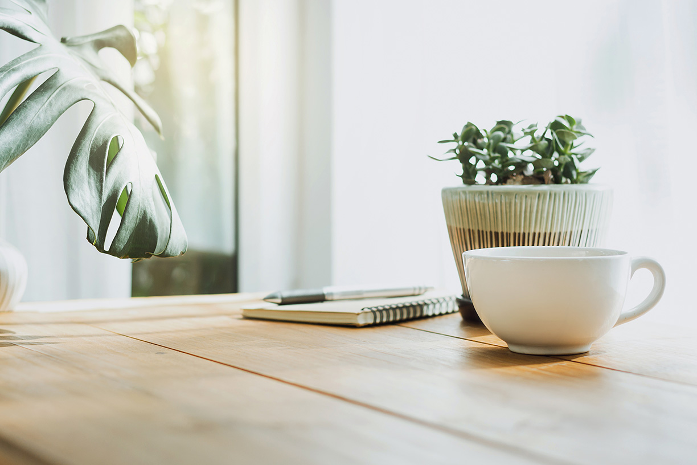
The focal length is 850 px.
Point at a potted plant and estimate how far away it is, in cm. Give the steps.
Position in the image: (523, 190)
Edges: (445, 212), (597, 169)
Span in pixels = √((597 − 445)² + (212 − 169)²) = 158 px
Physical span ≈ 11.9 cm
Depth = focal length × physical span / span in pixels = 850 × 11.9 / 158 = 64.0 cm
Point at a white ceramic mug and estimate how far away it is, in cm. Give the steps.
Position in the image: (554, 294)
Edges: (470, 296), (661, 293)
Span in pixels = √((661 − 470)² + (296 − 293)²) = 191 px
Physical span ≈ 11.9 cm
Depth = focal length × physical span / span in pixels = 850 × 11.9 / 191 = 53.0 cm
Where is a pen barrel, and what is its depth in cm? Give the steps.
Position in the image: (373, 293)
Edges: (324, 294), (429, 289)
Span in pixels = √((429 − 324)² + (294 − 289)²) = 105 px
Physical span ≈ 8.9 cm
Depth = focal length × physical span / span in pixels = 850 × 8.9 / 105 = 72.0 cm
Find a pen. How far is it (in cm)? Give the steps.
Position in the image: (340, 294)
Edges: (263, 298), (432, 289)
Span in pixels = √((432 − 263)² + (298 − 289)²) = 169 px
Physical span ≈ 14.2 cm
Depth = focal length × physical span / span in pixels = 850 × 14.2 / 169 = 71.4 cm
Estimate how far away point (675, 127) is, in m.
0.780
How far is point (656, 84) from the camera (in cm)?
79.5
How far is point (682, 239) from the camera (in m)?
0.782
